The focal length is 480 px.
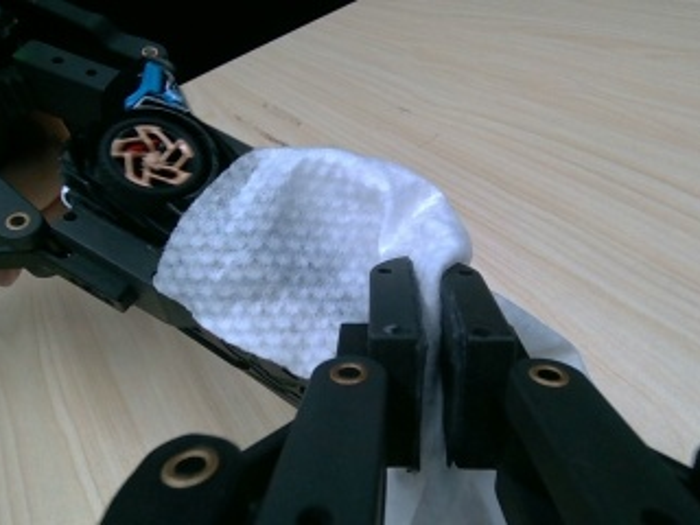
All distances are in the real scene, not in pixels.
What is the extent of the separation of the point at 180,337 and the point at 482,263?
149mm

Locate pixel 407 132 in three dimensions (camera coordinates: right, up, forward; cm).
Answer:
(3.9, 8.6, 31.1)

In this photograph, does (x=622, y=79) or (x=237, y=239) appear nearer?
(x=237, y=239)

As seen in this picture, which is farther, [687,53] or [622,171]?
[687,53]

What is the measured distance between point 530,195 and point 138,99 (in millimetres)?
188

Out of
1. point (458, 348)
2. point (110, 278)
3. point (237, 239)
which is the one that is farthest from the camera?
point (110, 278)

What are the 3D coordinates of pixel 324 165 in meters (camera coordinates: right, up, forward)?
(-0.006, 0.022, 0.109)

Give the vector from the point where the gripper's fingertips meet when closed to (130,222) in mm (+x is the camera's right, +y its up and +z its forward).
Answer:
(-70, 19, 11)

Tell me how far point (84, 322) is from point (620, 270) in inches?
10.47

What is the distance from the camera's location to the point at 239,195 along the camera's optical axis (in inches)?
4.05

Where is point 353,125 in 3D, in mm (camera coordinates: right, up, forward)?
(3, 96, 333)

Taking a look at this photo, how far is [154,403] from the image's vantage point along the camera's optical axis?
0.211 metres

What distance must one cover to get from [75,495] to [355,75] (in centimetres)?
33.4

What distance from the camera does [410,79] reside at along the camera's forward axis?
361 millimetres

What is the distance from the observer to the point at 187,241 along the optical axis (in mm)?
99

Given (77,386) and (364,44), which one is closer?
(77,386)

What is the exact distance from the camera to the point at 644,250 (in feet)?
0.671

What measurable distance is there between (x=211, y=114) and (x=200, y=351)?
239 millimetres

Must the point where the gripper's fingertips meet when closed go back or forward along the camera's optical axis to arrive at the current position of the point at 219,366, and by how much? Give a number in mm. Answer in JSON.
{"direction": "forward", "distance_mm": 105}

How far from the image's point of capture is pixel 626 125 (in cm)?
26.5

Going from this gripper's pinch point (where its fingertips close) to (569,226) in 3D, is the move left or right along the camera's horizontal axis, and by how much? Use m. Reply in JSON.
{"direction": "right", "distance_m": 0.092}

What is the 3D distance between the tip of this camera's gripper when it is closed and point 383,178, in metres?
0.029

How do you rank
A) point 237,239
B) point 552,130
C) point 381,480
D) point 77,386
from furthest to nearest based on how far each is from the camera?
point 552,130, point 77,386, point 237,239, point 381,480

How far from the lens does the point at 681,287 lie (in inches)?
7.38

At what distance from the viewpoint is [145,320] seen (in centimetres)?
24.8

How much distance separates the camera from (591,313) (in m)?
0.190

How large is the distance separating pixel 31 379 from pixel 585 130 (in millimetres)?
325
